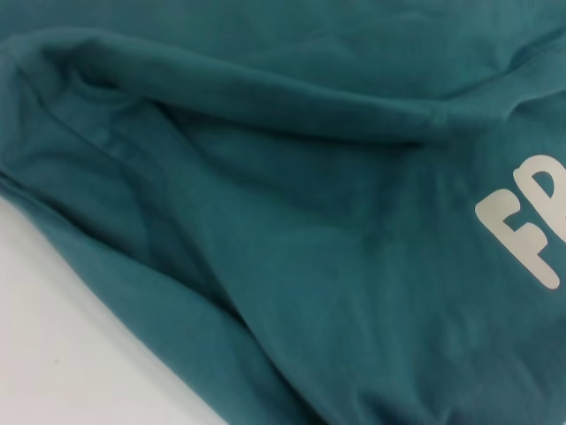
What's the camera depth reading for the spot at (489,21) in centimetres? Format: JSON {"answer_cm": 32.2}
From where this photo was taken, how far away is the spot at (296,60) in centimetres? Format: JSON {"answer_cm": 27.3}
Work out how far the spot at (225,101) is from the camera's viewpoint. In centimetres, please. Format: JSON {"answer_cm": 24.3}
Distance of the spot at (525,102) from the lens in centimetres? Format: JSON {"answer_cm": 29.5}
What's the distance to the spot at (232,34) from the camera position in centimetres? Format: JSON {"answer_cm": 27.1}
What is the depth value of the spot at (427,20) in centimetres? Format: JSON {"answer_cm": 31.0}
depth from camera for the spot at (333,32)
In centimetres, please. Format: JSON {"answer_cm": 28.9}
